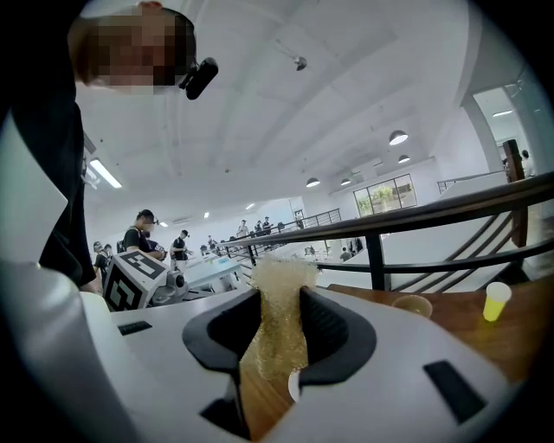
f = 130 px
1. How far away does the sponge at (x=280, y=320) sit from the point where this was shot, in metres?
0.097
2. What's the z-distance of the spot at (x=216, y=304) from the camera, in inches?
2.6
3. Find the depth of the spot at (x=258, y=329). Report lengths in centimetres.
9.1
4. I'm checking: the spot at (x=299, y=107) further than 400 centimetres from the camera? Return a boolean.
False
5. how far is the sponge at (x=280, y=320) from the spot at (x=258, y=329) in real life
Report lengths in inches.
0.8
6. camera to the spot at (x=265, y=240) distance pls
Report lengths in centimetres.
114.4
